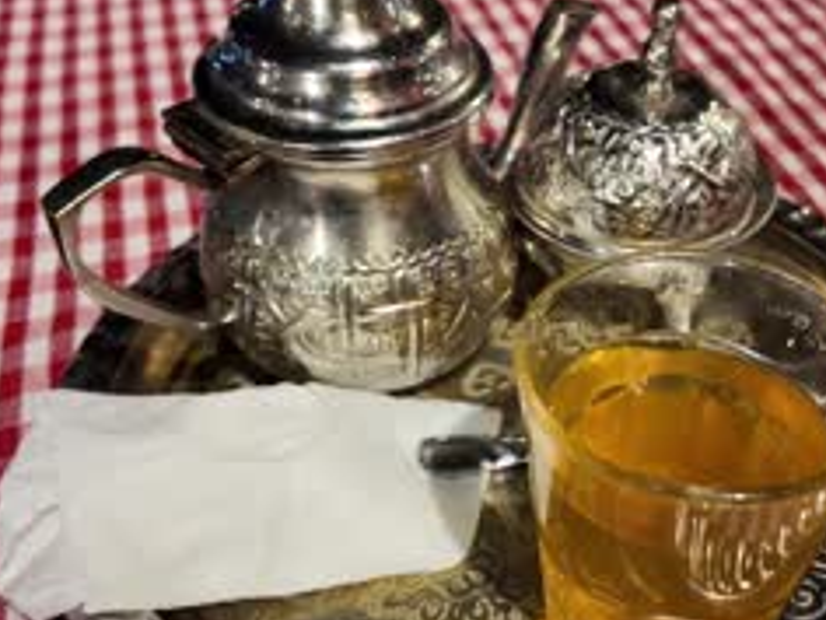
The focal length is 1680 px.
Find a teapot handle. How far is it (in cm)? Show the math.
Position in the image: (71, 215)
Opposite edges: (92, 159), (152, 324)
Apparent size = √((152 − 92)² + (324 − 159)²) = 176 px
True size ≈ 3.9 cm
Depth = focal length × true size ÷ apparent size = 1680 × 3.9 ÷ 176 = 37.2 cm
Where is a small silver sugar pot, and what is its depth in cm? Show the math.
Position in the image: (642, 162)
Opposite edges: (516, 201), (747, 131)
Apparent size = √((747 − 516)² + (201 − 131)²) = 241 px
True size ≈ 6.1 cm
Depth = focal length × true size ÷ apparent size = 1680 × 6.1 ÷ 241 = 42.5 cm
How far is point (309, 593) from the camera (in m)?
0.378
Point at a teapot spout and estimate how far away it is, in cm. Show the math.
Position in the image: (544, 78)
Opposite edges: (498, 180), (575, 1)
Apparent size = √((575 − 498)² + (180 − 1)²) = 195 px
True size ≈ 5.0 cm
Depth = focal length × true size ÷ apparent size = 1680 × 5.0 ÷ 195 = 43.1 cm
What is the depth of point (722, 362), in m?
0.392
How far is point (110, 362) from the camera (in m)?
0.435
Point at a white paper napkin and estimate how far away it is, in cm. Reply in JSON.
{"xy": [225, 495], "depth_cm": 38.2}
